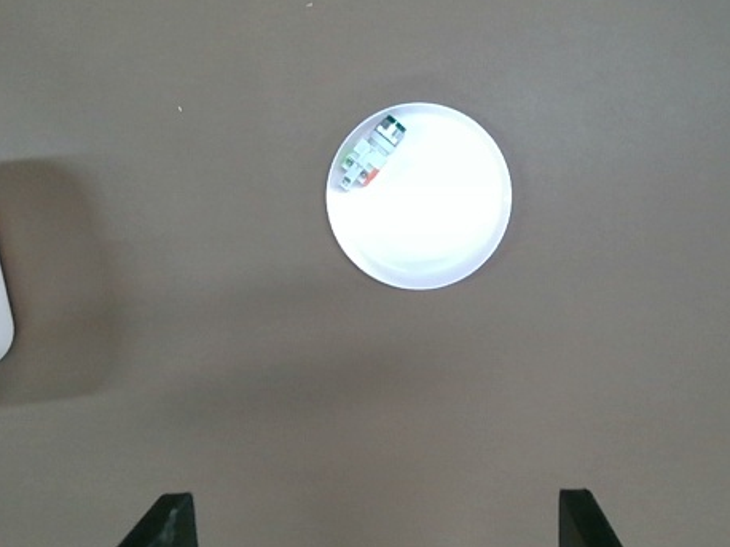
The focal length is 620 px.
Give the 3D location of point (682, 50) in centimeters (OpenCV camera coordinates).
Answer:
(31.1, -21.9, 57.8)

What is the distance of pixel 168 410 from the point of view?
2.262ft

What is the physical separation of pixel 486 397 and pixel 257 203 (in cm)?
31.5

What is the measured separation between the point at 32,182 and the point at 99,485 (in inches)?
13.31

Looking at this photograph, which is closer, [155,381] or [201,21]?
[201,21]

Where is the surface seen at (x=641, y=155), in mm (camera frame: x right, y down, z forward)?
(277, -118, 596)

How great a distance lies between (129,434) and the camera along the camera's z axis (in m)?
0.70

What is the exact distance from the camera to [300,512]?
2.261ft

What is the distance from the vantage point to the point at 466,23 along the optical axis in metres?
0.60

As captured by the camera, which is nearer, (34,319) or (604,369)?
(604,369)

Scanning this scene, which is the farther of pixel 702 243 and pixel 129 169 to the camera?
pixel 129 169

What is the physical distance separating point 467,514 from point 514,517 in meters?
0.05

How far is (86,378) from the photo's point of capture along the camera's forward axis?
2.279 ft

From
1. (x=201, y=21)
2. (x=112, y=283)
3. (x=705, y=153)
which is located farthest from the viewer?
(x=112, y=283)

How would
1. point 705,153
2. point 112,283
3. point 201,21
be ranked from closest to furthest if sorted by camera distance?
point 705,153
point 201,21
point 112,283

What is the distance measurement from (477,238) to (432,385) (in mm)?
163

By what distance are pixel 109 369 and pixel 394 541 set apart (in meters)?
0.36

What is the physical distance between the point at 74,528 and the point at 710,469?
0.71m

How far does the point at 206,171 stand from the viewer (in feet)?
2.13

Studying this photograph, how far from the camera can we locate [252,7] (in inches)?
24.41

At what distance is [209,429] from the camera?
27.05 inches

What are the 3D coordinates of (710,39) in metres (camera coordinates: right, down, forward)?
(0.337, -0.229, 0.573)

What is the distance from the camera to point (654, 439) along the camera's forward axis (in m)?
0.63
